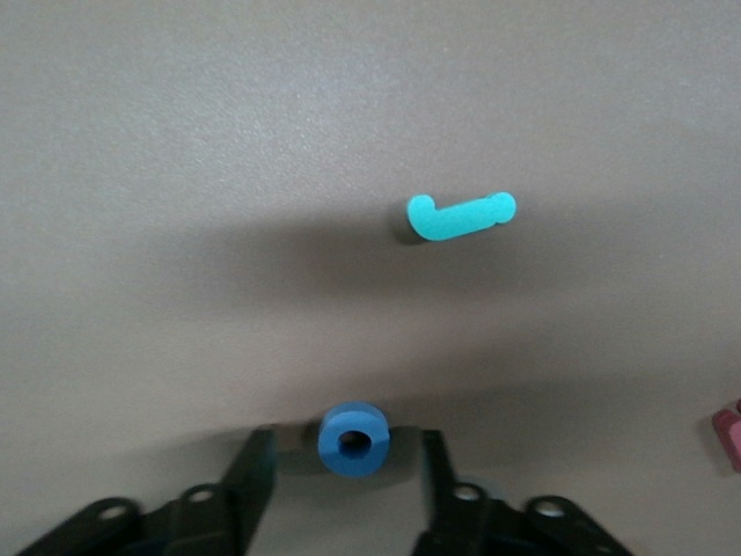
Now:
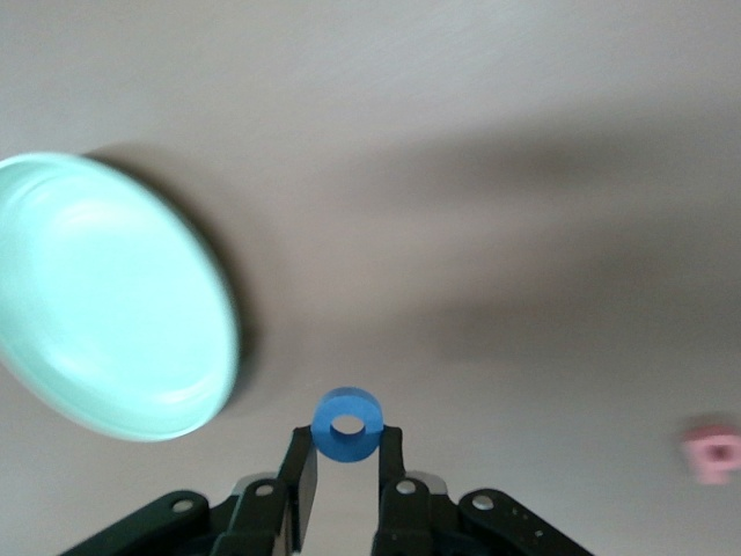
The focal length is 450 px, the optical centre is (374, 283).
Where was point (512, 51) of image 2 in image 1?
[59, 206]
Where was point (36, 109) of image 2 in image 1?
out of view
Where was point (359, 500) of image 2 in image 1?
out of view
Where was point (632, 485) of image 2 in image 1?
out of view
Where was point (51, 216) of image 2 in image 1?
out of view
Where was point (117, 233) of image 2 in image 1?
out of view
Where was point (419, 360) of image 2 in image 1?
out of view
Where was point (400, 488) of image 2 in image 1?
on the gripper
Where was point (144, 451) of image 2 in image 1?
out of view
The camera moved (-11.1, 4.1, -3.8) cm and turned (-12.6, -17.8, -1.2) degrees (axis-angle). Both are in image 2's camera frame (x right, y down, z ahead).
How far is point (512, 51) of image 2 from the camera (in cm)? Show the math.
Same point in image 1: (59, 206)
Lens distortion: small
With the camera's turn undone = (59, 206) rotated by (12.6, 17.8, 1.2) degrees = (226, 113)
Disparity in x = 226 - 512 = -286 px
Pixels from centre = 226 - 374 = -148 px
Depth = (focal length · move right - pixels from centre · move ahead) / disparity = (450 · (-11.1) - (-148) · (-3.8)) / (-286) = (-4995 - 562.4) / (-286) = -5557.4 / (-286) = 19.4 cm
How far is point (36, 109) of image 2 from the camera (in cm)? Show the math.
Same point in image 1: out of view, so can't triangulate
Depth by eye ≈ 26.2 cm
